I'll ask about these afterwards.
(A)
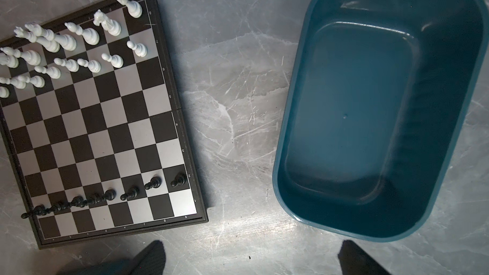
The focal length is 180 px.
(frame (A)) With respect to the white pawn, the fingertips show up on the right side of the frame.
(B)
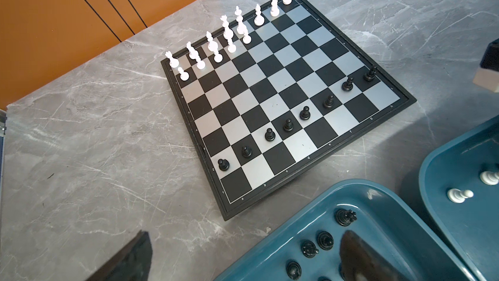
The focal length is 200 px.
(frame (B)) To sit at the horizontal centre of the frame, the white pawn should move left.
